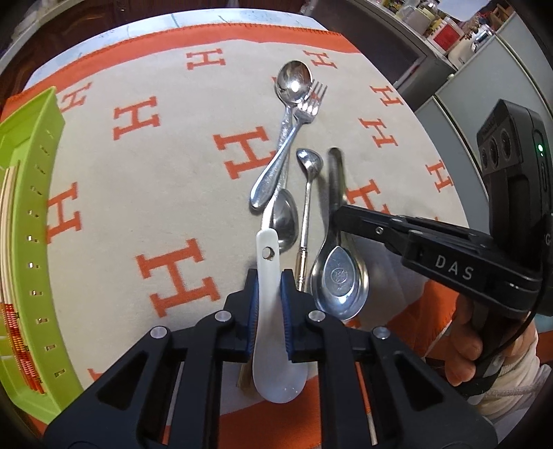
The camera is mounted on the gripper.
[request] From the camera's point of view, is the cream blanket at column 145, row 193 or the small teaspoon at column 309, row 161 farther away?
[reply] Of the small teaspoon at column 309, row 161 and the cream blanket at column 145, row 193, the one with the larger depth is the small teaspoon.
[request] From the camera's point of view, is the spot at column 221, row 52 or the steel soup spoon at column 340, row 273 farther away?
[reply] Of the steel soup spoon at column 340, row 273 and the spot at column 221, row 52, the one with the larger depth is the spot at column 221, row 52.
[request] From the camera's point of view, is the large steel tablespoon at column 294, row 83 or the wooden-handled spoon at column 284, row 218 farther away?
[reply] Of the wooden-handled spoon at column 284, row 218 and the large steel tablespoon at column 294, row 83, the one with the larger depth is the large steel tablespoon.
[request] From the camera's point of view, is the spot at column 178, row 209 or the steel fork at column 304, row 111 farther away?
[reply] Of the steel fork at column 304, row 111 and the spot at column 178, row 209, the one with the larger depth is the steel fork at column 304, row 111.
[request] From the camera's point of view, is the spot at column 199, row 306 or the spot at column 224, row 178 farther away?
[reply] Of the spot at column 224, row 178 and the spot at column 199, row 306, the one with the larger depth is the spot at column 224, row 178.
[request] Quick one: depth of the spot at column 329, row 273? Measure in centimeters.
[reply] The photo places the spot at column 329, row 273 at a depth of 15.1cm.
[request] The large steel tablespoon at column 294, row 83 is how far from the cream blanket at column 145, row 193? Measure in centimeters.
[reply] Straight-line distance, the cream blanket at column 145, row 193 to the large steel tablespoon at column 294, row 83: 17.8cm.
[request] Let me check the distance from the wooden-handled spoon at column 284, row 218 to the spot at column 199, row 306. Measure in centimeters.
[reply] Measured in 3D, the distance from the wooden-handled spoon at column 284, row 218 to the spot at column 199, row 306 is 8.6cm.
